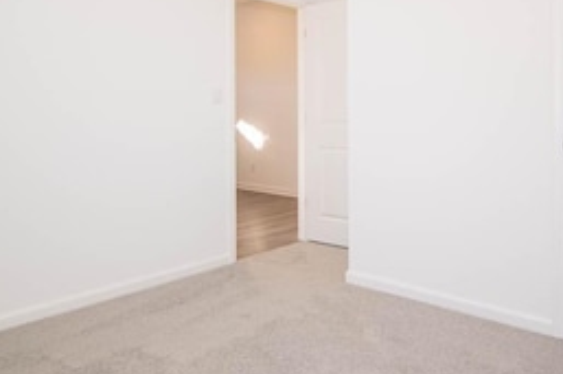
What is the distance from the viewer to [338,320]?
8.86 ft

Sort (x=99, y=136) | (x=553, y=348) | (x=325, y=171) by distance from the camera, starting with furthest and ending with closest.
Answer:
(x=325, y=171), (x=99, y=136), (x=553, y=348)

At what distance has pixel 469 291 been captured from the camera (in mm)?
2672

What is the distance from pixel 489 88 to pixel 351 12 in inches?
43.6

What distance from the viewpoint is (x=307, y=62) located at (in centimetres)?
415

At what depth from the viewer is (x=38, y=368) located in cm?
236

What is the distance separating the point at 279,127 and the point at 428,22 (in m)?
4.21

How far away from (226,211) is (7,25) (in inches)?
74.3

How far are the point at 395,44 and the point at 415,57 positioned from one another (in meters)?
0.17

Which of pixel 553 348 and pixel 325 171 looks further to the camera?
pixel 325 171

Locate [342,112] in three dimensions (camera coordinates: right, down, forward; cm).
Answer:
(57, -69, 399)

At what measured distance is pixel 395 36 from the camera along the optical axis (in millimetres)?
2814

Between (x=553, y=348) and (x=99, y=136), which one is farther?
(x=99, y=136)

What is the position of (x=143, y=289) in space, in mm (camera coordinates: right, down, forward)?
(-849, 612, 3310)

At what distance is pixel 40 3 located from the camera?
2669 mm

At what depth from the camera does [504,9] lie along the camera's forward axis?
228cm

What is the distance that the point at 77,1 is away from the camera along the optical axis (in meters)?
2.80

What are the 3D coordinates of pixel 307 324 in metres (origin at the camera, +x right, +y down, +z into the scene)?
(0.18, 0.70, 2.66)

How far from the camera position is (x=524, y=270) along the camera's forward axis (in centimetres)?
242

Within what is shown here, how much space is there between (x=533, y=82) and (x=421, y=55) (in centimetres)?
68

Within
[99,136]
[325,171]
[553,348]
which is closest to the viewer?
[553,348]

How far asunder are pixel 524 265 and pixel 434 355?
675mm
